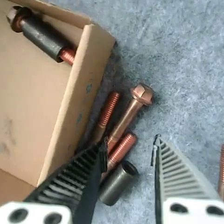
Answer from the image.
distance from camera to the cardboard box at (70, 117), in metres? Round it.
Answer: 0.13 metres
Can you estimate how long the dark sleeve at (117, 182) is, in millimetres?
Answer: 38 millimetres
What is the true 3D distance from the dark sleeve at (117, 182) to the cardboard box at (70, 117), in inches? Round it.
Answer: 3 inches
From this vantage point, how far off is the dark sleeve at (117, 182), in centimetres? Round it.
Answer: 16 centimetres
